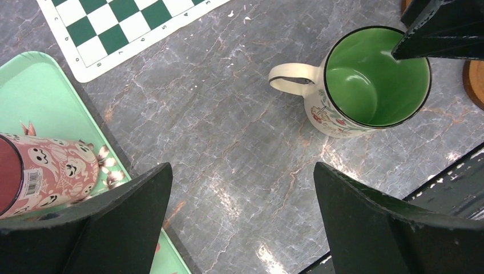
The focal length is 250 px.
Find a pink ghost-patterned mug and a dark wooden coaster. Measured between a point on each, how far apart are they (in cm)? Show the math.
Pink ghost-patterned mug: pixel (49, 166), depth ≈ 25.8 cm
Dark wooden coaster: pixel (472, 71), depth ≈ 32.6 cm
Offset in the image plane ≈ 52.3 cm
Depth offset = 32.6 - 25.8 = 6.8 cm
Total distance = √(offset in the image plane² + depth offset²) = √(52.3² + 6.8²) = 52.7 cm
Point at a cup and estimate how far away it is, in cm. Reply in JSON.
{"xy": [365, 91], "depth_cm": 32.3}
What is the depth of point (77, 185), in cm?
30.1
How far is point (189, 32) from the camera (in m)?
0.361
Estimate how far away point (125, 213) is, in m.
0.091
